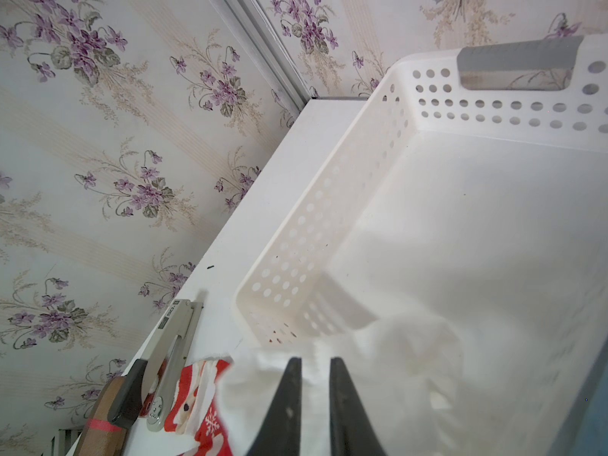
Question: After a 30 centimeters push forward along its pointing axis, is the end effector still shy of the white basket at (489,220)? (Y/N)
Answer: N.

Question: Estimate how far the white basket sits to the left or right of the gripper tips. (Unit: centimetres) No need to be exact.
Answer: right: 16

